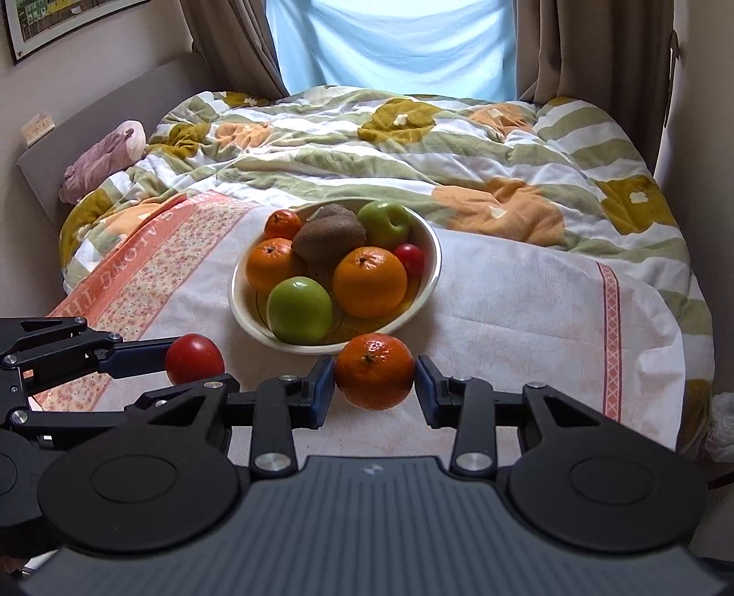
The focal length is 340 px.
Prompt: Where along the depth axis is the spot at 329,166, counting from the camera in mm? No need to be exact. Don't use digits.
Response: eight hundred fifty-seven millimetres

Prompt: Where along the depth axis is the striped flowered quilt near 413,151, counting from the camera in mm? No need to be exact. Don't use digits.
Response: eight hundred twenty-three millimetres

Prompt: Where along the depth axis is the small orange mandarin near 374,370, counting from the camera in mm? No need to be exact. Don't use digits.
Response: one hundred twenty-seven millimetres

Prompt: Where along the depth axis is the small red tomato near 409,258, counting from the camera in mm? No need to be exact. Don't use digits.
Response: two hundred ninety-eight millimetres

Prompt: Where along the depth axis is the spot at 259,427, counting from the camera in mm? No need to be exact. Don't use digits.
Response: seventy millimetres

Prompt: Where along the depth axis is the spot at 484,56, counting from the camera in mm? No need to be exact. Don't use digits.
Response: one thousand one hundred thirty-six millimetres

